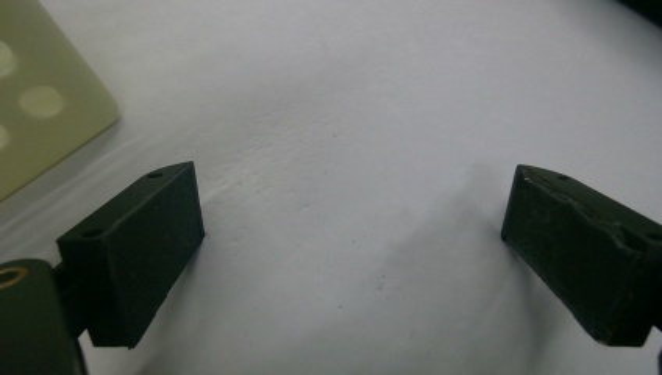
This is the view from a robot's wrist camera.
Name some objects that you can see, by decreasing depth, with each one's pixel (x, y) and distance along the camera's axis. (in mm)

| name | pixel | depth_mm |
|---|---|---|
| beige plastic board | [52, 102] | 93 |
| black object | [601, 258] | 69 |
| black object | [119, 264] | 67 |

